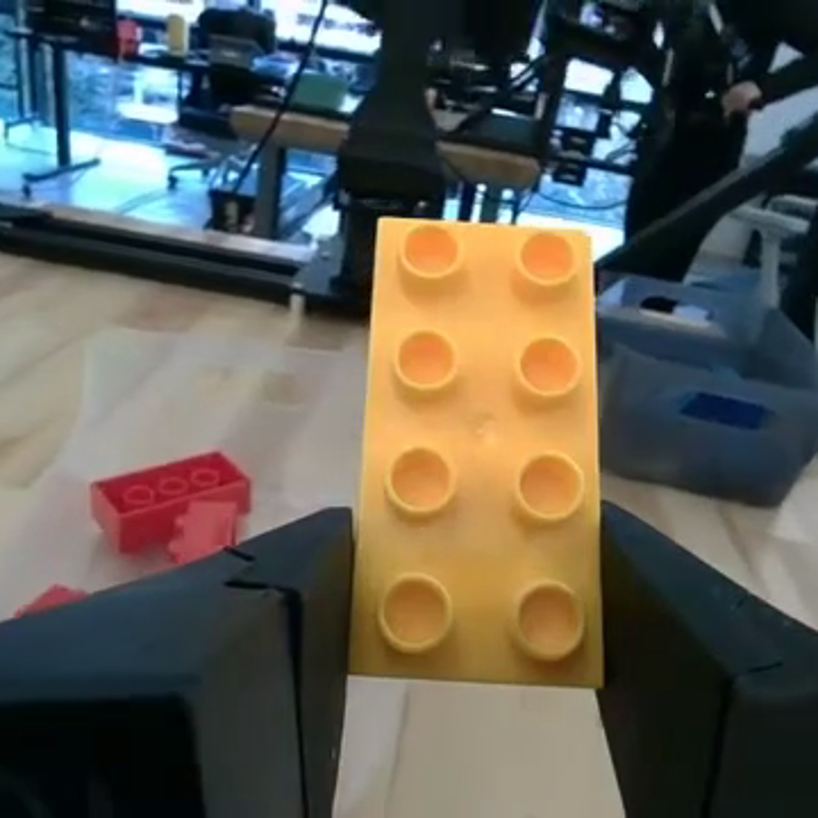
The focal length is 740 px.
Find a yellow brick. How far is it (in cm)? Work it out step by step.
Location: (487, 444)
Opposite edges: (474, 681), (493, 227)
Apparent span = √((493 - 474)² + (681 - 227)²) = 454 px
Physical span ≈ 6.2 cm
Depth = focal length · physical span / apparent span = 740 · 6.2 / 454 = 10.1 cm
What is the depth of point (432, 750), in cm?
26.4
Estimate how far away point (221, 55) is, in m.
3.403
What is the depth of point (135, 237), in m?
0.697
